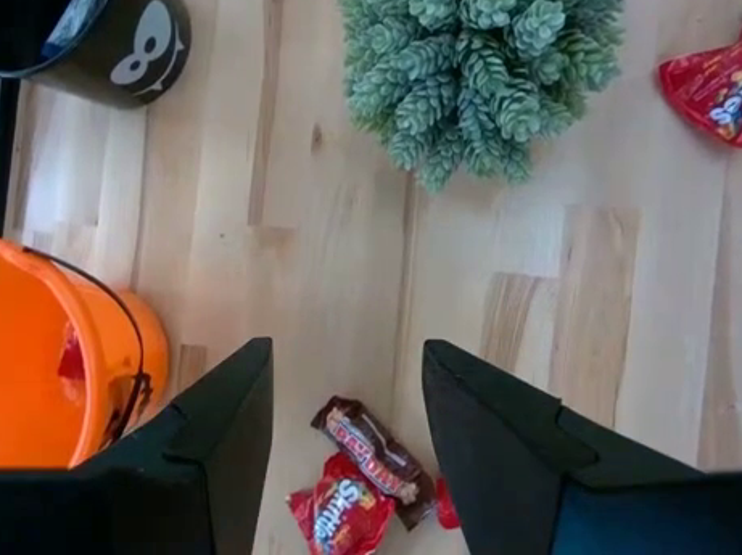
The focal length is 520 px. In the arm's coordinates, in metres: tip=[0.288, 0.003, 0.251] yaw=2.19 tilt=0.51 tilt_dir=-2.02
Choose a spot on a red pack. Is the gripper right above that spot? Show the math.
Red pack: at (725, 82)
Going straight down, the gripper lands at: (416, 331)
Offset right in the image ≈ 0.181 m
Offset up in the image ≈ 0.146 m
Image right, in the arm's axes = (cos(yaw), sin(yaw)) = (cos(2.19), sin(2.19)) = (-0.580, 0.814)
Image up, in the arm's axes = (-sin(yaw), cos(yaw)) = (-0.814, -0.580)
Move = offset right × image right + offset up × image up = 0.181 × (-0.580, 0.814) + 0.146 × (-0.814, -0.580) = (-0.224, 0.063) m
Target = tip + move = (0.288, 0.003) + (-0.224, 0.063) = (0.064, 0.066) m
Length of the move = √((-0.224)² + 0.063²) = 0.233 m
Lined up (within 0.02 m)? 0.233 ≥ 0.02, so no
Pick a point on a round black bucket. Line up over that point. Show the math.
Round black bucket: at (63, 16)
Going straight down, the gripper lands at: (416, 331)
Offset right in the image ≈ -0.265 m
Offset up in the image ≈ 0.248 m
Image right, in the arm's axes = (cos(yaw), sin(yaw)) = (cos(2.19), sin(2.19)) = (-0.580, 0.814)
Image up, in the arm's axes = (-sin(yaw), cos(yaw)) = (-0.814, -0.580)
Move = offset right × image right + offset up × image up = -0.265 × (-0.580, 0.814) + 0.248 × (-0.814, -0.580) = (-0.048, -0.360) m
Target = tip + move = (0.288, 0.003) + (-0.048, -0.360) = (0.240, -0.357) m
Length of the move = √((-0.048)² + (-0.360)²) = 0.363 m
Lined up to begin with (within 0.02 m)? 0.363 ≥ 0.02, so no
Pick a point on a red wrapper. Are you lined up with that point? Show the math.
Red wrapper: at (342, 512)
Going straight down, the gripper lands at: (416, 331)
Offset right in the image ≈ -0.050 m
Offset up in the image ≈ -0.119 m
Image right, in the arm's axes = (cos(yaw), sin(yaw)) = (cos(2.19), sin(2.19)) = (-0.580, 0.814)
Image up, in the arm's axes = (-sin(yaw), cos(yaw)) = (-0.814, -0.580)
Move = offset right × image right + offset up × image up = -0.050 × (-0.580, 0.814) + (-0.119) × (-0.814, -0.580) = (0.126, 0.028) m
Target = tip + move = (0.288, 0.003) + (0.126, 0.028) = (0.414, 0.031) m
Length of the move = √(0.126² + 0.028²) = 0.129 m
Lined up (within 0.02 m)? 0.129 ≥ 0.02, so no
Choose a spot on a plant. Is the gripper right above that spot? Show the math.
Plant: at (482, 50)
Going straight down, the gripper lands at: (416, 331)
Offset right in the image ≈ 0.039 m
Offset up in the image ≈ 0.131 m
Image right, in the arm's axes = (cos(yaw), sin(yaw)) = (cos(2.19), sin(2.19)) = (-0.580, 0.814)
Image up, in the arm's axes = (-sin(yaw), cos(yaw)) = (-0.814, -0.580)
Move = offset right × image right + offset up × image up = 0.039 × (-0.580, 0.814) + 0.131 × (-0.814, -0.580) = (-0.129, -0.044) m
Target = tip + move = (0.288, 0.003) + (-0.129, -0.044) = (0.159, -0.041) m
Length of the move = √((-0.129)² + (-0.044)²) = 0.136 m
Lined up (within 0.02 m)? 0.136 ≥ 0.02, so no
